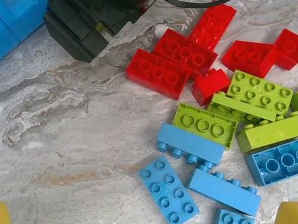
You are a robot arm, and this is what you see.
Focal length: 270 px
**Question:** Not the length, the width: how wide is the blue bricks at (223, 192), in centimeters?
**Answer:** 2.0 centimeters.

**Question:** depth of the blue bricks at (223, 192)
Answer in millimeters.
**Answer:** 242 millimeters.

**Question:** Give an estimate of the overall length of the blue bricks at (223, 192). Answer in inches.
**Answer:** 2.5 inches.

